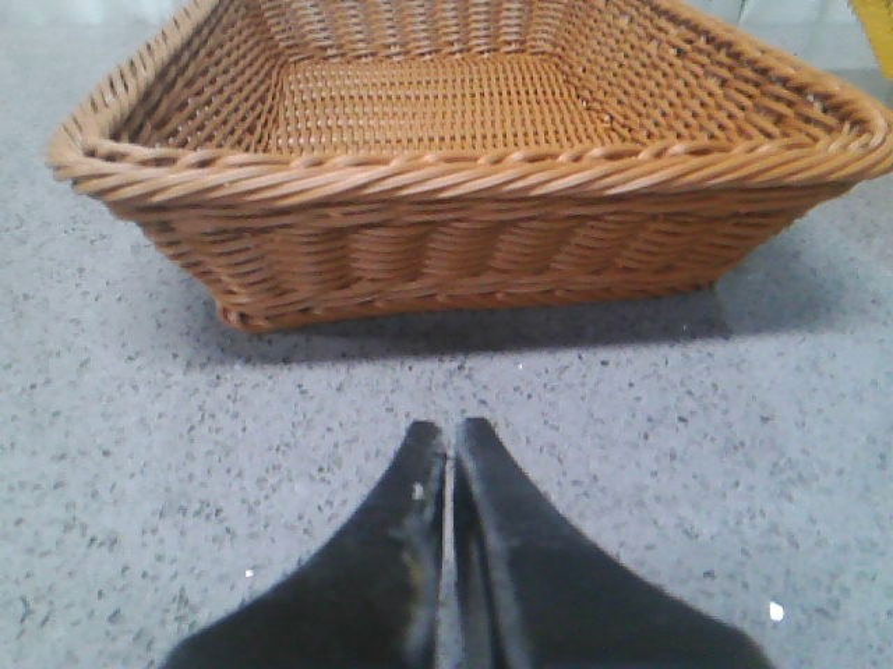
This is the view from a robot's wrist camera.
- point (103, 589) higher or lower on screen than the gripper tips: lower
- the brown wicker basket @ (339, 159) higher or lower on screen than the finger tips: higher
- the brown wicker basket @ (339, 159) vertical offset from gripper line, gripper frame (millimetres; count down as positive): -46
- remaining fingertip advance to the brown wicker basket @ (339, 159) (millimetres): 78
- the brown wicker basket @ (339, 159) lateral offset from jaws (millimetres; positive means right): -26
